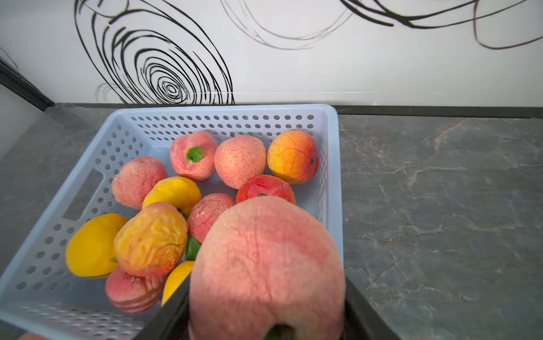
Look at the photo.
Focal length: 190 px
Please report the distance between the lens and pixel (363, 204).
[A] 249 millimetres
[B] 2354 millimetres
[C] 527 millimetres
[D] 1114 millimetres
A
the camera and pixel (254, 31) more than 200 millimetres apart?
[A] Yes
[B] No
A
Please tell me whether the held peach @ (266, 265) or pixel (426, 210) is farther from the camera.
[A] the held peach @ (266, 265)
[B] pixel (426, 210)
B
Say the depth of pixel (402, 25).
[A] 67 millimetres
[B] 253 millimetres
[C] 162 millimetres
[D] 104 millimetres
B
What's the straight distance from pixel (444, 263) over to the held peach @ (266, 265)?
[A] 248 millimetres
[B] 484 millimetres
A
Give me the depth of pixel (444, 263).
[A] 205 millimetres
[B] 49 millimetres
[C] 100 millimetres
A
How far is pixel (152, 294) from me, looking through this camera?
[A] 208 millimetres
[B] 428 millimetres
A
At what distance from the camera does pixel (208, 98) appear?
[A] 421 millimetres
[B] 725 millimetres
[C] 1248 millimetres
A
